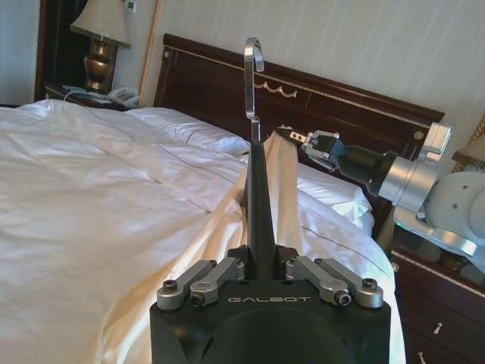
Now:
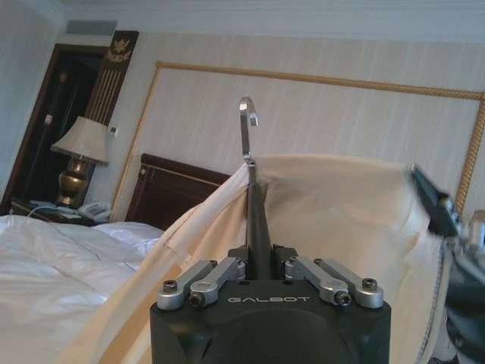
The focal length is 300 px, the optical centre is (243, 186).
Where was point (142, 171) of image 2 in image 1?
[165, 54]
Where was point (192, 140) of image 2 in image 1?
[216, 17]
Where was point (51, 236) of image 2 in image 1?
[89, 120]
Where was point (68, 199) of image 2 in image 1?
[97, 84]
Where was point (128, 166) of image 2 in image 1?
[151, 48]
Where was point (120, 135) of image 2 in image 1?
[138, 12]
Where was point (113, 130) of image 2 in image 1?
[130, 5]
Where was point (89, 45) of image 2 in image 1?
out of view
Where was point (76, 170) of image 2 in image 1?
[100, 53]
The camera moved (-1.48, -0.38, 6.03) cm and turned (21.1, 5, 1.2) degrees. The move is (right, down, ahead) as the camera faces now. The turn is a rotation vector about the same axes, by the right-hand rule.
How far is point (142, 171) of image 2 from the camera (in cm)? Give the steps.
In image 1: (165, 54)
Lens distortion: small
Corrected for the turn = (165, 54) rotated by (-21.1, -5, -1.2) degrees = (143, 172)
Shift in x = 143 − 142 = 1 px, too small to triangulate
Depth ≈ 237.1 cm
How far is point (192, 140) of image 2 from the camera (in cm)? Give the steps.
In image 1: (216, 17)
Lens distortion: small
Corrected for the turn = (216, 17) rotated by (-21.1, -5, -1.2) degrees = (192, 142)
Shift in y = 142 − 140 = 2 px, too small to triangulate
Depth ≈ 232.6 cm
